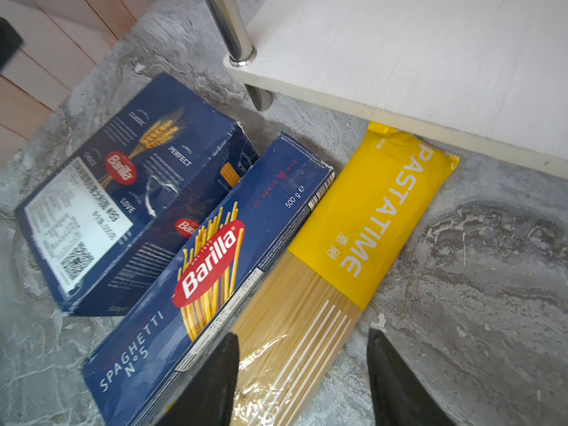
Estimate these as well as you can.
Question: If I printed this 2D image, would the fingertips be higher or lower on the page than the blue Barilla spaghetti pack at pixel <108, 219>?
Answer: lower

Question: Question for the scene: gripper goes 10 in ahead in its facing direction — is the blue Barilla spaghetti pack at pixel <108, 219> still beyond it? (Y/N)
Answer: N

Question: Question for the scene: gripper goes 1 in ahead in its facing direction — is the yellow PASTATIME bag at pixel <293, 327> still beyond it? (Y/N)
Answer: Y

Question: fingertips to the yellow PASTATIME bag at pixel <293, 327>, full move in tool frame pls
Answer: left 0.3 in / down 2.8 in / forward 2.6 in

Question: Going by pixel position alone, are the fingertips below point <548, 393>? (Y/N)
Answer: N

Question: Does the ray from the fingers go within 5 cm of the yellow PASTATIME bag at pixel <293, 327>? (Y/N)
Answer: N

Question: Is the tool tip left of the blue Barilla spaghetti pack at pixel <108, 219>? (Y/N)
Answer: N

